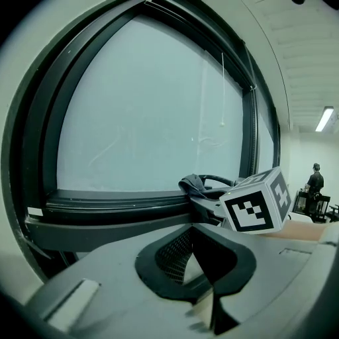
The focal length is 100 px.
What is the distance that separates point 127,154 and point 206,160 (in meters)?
0.283

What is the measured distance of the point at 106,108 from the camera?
0.209 meters

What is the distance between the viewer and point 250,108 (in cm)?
45.6

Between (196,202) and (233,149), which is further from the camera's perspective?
(233,149)

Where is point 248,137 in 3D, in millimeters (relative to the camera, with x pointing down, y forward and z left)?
(-201, 477, -470)

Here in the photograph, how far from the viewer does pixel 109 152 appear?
0.229 m

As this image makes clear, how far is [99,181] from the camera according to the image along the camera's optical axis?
0.224 meters

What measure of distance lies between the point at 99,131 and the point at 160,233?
252 millimetres

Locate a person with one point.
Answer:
(315,179)

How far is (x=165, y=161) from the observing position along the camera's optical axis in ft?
0.981

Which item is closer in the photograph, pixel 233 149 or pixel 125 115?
pixel 125 115

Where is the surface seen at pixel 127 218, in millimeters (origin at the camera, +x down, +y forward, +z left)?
(95, 183, 85)

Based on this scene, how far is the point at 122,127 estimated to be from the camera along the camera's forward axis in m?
0.236

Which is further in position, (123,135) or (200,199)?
(123,135)

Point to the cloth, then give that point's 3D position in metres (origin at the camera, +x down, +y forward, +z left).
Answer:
[192,185], at (0.038, 0.233, -0.054)

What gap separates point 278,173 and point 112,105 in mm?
351

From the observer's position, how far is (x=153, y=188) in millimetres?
291

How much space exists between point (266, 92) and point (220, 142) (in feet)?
6.220

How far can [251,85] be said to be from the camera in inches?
16.15
